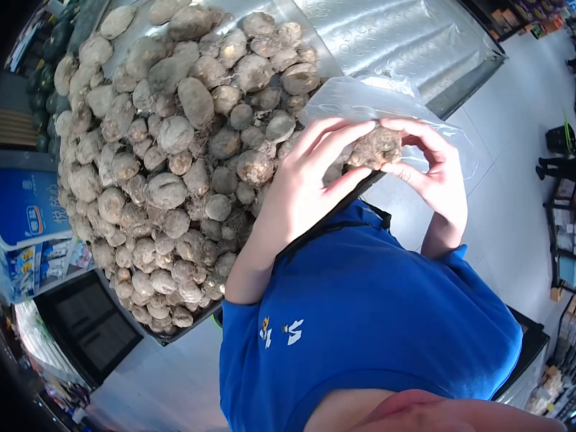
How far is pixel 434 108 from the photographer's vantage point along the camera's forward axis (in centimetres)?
42.9

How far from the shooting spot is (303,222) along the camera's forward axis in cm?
20.8

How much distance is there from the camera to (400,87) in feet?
1.09

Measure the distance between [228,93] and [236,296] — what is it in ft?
1.01

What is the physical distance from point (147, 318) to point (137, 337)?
200.8 centimetres

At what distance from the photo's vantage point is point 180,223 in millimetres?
345

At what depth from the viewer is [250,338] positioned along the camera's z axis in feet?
0.85

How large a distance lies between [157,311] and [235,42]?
0.60 meters

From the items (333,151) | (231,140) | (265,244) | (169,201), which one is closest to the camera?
(333,151)

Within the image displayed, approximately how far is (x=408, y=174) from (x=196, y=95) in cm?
28.3

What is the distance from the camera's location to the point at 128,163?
0.29 meters

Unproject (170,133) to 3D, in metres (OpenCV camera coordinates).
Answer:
(-0.173, -0.115, 0.272)

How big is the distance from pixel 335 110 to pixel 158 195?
275mm

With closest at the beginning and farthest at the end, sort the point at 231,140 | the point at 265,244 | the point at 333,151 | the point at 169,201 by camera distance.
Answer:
1. the point at 333,151
2. the point at 265,244
3. the point at 169,201
4. the point at 231,140

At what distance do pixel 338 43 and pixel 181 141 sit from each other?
0.35 meters

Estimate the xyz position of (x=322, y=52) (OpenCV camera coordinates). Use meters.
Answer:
(0.049, -0.274, 0.292)

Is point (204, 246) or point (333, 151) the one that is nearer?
point (333, 151)

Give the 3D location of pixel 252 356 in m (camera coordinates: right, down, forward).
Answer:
(-0.048, 0.173, 0.230)

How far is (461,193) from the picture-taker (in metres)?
0.18

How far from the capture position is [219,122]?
0.33 m

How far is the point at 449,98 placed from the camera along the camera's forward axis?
41.2 centimetres

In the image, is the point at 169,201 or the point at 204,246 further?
the point at 204,246
